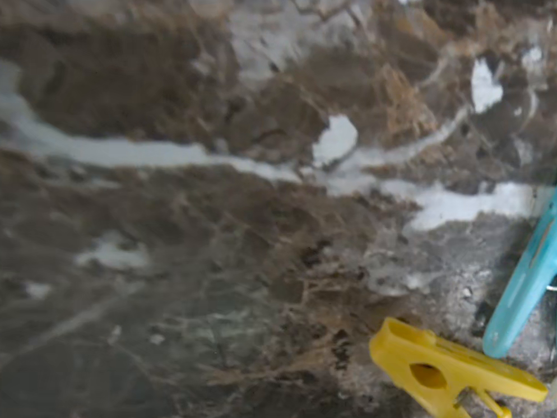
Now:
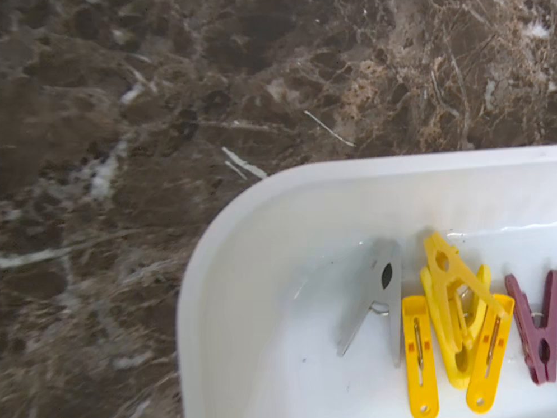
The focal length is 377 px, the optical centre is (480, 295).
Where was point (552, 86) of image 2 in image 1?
out of view
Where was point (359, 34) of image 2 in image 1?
out of view
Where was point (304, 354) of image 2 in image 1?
out of view
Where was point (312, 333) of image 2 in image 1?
out of view
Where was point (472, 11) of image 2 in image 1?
out of view
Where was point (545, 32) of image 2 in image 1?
out of view
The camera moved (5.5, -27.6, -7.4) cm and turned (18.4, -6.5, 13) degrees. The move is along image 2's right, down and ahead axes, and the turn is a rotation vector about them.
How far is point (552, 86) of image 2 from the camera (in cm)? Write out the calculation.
In image 1: out of view, so can't triangulate
Depth ≈ 21.6 cm
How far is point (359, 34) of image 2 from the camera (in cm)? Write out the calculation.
In image 1: out of view, so can't triangulate
Depth ≈ 19.4 cm
